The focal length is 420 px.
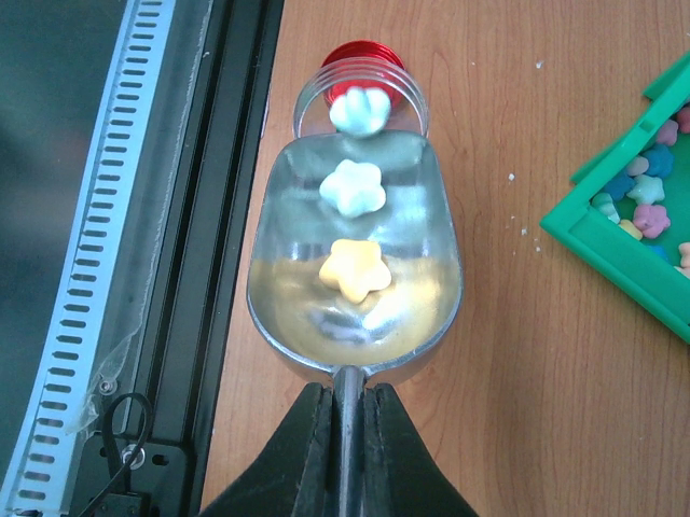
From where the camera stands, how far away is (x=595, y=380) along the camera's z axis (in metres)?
0.276

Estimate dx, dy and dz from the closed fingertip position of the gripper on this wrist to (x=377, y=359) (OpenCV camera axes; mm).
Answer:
(7, -7, 15)

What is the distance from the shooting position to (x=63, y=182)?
318mm

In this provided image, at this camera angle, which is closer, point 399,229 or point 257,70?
point 399,229

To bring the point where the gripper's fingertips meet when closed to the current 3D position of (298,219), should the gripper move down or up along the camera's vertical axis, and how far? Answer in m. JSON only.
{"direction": "up", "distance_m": 0.046}

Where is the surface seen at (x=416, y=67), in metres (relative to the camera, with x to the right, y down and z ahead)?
(0.055, -0.147, 0.324)

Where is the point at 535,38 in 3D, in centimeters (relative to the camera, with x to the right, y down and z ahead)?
(14.8, -17.1, 32.6)

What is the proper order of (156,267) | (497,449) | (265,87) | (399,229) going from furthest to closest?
(265,87)
(156,267)
(497,449)
(399,229)

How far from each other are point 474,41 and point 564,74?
7.3 cm

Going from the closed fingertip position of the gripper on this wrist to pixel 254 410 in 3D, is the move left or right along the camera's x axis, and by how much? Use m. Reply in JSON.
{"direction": "left", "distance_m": 0.061}

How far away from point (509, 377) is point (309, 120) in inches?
8.14

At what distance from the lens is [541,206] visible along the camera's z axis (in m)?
0.300

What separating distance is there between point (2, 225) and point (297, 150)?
292 millimetres

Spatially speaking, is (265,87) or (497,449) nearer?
(497,449)

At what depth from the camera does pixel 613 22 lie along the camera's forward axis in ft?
1.069

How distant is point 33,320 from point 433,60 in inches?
13.82

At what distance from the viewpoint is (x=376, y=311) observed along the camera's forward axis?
0.124 metres

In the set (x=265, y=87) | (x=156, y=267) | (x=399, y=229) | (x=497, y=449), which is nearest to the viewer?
(x=399, y=229)

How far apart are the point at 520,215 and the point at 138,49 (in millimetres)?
326

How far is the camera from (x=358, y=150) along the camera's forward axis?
0.149 m

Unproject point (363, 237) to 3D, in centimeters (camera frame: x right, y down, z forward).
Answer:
(0.6, -0.7, 13.6)

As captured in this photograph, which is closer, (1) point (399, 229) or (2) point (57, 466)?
(1) point (399, 229)

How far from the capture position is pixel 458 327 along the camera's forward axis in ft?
0.937

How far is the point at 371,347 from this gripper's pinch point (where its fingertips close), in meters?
0.023

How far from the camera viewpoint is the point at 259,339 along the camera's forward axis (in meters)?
0.289

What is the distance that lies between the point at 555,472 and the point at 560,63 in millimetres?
293

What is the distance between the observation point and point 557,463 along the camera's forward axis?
0.267m
